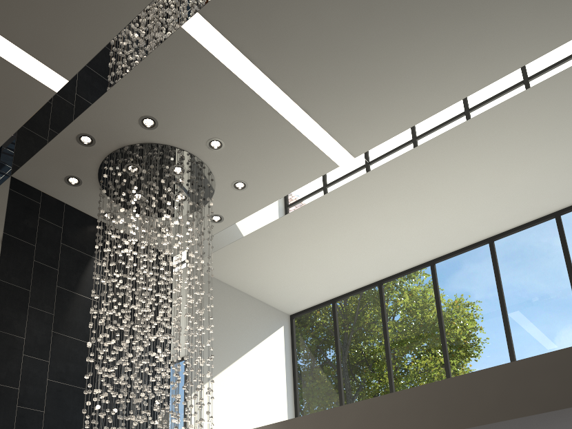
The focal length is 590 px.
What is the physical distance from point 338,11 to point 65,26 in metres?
2.24

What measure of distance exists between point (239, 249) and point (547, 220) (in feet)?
13.3

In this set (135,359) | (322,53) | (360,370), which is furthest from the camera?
(360,370)

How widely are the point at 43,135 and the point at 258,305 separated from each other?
4296 millimetres

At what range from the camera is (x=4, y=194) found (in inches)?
264

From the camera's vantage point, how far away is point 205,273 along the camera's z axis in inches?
346

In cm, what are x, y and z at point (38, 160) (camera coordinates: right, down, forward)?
(-265, -55, 671)

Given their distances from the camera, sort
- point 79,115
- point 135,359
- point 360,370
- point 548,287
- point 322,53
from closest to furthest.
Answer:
1. point 135,359
2. point 322,53
3. point 79,115
4. point 548,287
5. point 360,370

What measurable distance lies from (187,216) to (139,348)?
77.6 inches

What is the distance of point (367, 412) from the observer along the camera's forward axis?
5.68 metres

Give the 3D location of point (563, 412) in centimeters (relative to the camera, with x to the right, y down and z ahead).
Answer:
(229, 159, 466)

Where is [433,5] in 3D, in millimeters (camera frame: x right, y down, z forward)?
(1198, -1632, 5461)

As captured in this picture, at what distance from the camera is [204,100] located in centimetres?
616

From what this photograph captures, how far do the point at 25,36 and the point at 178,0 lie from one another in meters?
1.34

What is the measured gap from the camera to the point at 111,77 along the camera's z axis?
5881 millimetres

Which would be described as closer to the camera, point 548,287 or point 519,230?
point 548,287

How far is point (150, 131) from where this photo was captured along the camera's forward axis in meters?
6.45

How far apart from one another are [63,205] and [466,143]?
463 cm

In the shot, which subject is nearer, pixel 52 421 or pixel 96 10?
pixel 96 10

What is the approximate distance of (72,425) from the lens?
19.7 ft

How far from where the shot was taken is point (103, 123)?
6.33 meters

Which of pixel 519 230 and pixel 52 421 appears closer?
pixel 52 421

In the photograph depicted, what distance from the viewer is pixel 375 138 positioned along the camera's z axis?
21.9ft
